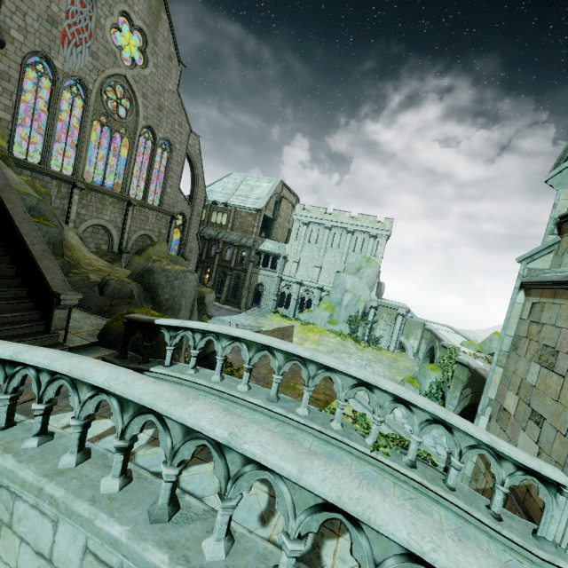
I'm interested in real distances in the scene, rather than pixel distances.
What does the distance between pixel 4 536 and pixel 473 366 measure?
19193 mm

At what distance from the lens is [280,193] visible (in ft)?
150

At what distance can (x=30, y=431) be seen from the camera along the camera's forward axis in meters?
3.79

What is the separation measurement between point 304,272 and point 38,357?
127 ft

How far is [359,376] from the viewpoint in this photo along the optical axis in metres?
5.11

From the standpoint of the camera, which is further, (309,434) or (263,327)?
(263,327)

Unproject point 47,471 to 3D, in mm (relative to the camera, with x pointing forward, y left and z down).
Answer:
(3156, 2629, 2086)

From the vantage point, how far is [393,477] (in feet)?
15.9

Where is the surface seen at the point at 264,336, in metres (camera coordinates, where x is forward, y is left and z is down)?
(5.96, 0.40, 1.11)

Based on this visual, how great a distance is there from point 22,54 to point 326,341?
110ft

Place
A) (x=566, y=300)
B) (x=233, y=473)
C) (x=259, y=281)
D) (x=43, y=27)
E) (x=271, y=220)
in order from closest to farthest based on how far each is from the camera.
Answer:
(x=233, y=473), (x=566, y=300), (x=43, y=27), (x=259, y=281), (x=271, y=220)

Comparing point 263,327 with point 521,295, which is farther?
point 263,327

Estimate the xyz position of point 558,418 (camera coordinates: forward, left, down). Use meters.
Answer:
(5.16, -4.99, 2.44)

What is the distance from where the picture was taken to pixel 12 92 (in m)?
17.3

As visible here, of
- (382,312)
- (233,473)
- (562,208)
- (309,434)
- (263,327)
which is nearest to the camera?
(233,473)

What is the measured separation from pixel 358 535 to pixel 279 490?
0.71m

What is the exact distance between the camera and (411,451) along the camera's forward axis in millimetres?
4949

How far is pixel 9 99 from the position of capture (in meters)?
17.2

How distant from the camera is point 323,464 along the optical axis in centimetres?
247

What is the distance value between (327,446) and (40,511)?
13.4 feet

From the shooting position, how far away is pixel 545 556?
4113mm

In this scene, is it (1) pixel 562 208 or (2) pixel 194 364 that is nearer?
(2) pixel 194 364

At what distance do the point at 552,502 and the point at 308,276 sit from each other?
37.2 meters
